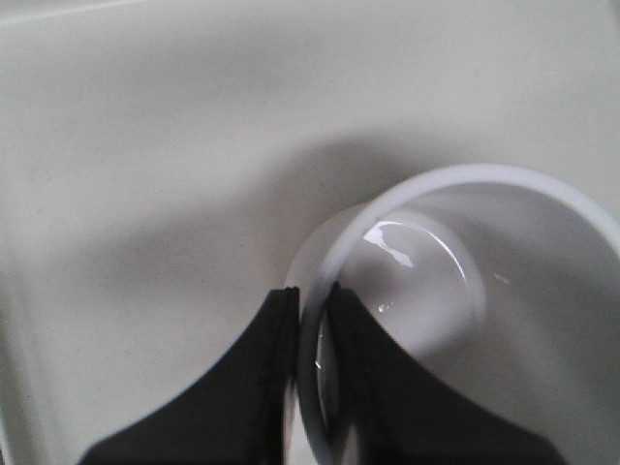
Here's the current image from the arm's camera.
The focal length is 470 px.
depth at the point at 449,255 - 7.4 inches
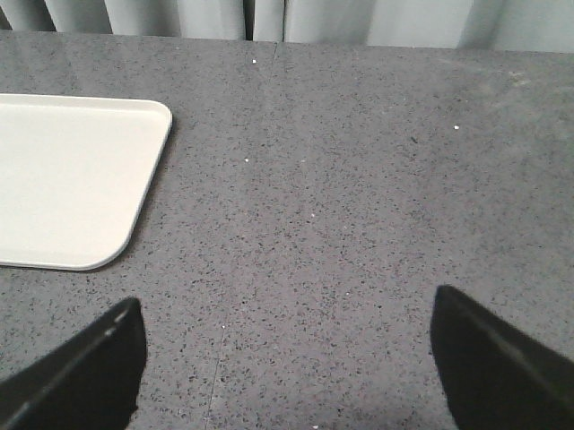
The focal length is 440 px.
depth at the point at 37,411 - 2.7 inches
